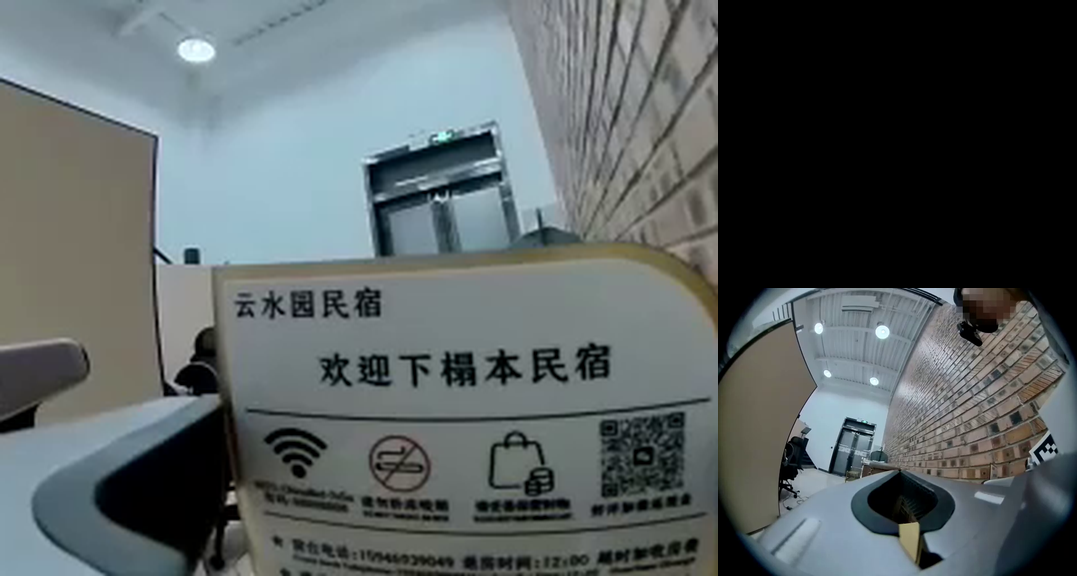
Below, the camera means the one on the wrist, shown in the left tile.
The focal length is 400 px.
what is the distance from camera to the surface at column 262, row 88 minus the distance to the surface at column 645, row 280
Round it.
583 centimetres
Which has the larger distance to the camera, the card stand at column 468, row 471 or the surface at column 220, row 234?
The surface at column 220, row 234
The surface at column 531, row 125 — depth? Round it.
412 centimetres
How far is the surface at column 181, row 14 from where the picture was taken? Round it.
514 centimetres
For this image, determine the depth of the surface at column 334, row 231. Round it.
543 centimetres
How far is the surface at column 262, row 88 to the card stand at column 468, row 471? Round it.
678 centimetres
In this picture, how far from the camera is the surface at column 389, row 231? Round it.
510 centimetres
